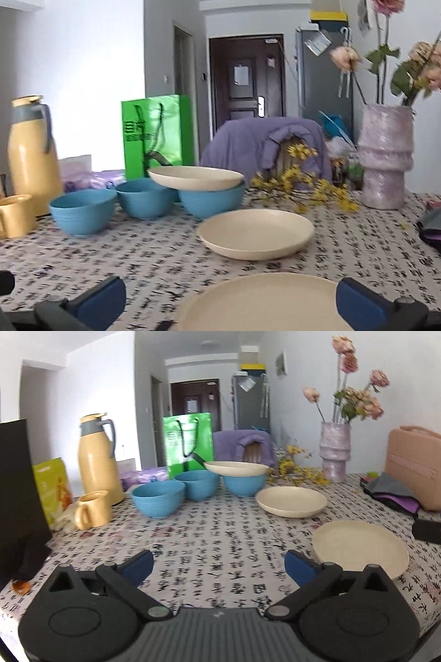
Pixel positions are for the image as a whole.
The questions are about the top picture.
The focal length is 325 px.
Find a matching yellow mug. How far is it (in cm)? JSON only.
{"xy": [9, 221], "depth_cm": 58.7}
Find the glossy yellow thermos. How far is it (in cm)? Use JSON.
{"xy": [33, 156], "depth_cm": 69.9}
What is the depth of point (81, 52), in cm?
289.1
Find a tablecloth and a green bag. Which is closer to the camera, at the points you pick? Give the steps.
Tablecloth: at (383, 271), depth ≈ 42.6 cm
Green bag: at (155, 137), depth ≈ 79.4 cm
Compare the depths: 42.6 < 79.4
Closer to the camera: tablecloth
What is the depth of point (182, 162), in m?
0.803
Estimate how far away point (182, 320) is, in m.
0.309
